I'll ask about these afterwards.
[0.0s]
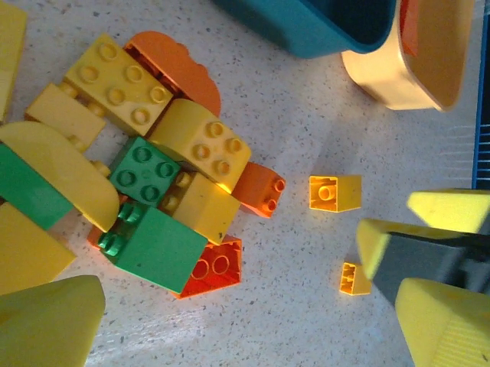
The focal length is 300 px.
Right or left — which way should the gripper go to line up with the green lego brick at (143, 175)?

left

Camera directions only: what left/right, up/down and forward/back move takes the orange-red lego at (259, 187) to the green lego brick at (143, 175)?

left: 67mm, up: 8mm, back: 45mm

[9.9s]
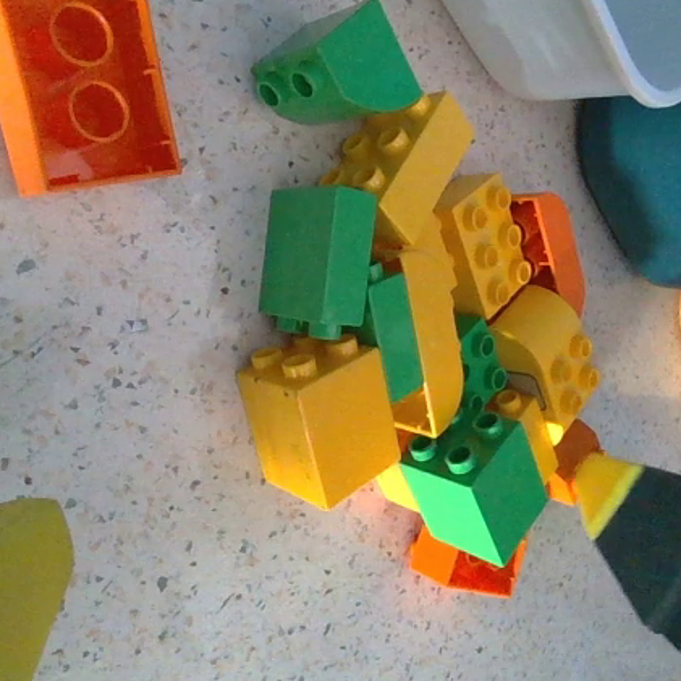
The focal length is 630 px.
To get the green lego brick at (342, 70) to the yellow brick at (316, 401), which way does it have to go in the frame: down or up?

down

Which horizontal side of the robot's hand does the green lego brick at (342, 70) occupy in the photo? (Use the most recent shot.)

left

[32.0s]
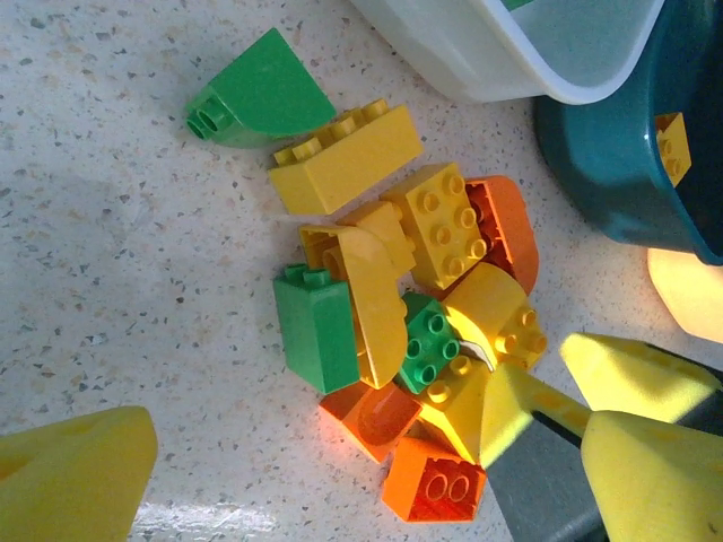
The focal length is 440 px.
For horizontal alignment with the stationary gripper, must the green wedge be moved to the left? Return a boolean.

false

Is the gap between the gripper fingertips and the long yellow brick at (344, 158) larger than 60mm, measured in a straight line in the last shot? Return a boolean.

true

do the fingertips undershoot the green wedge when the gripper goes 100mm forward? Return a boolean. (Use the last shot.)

false

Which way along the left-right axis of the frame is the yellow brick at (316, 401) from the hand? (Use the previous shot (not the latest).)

left

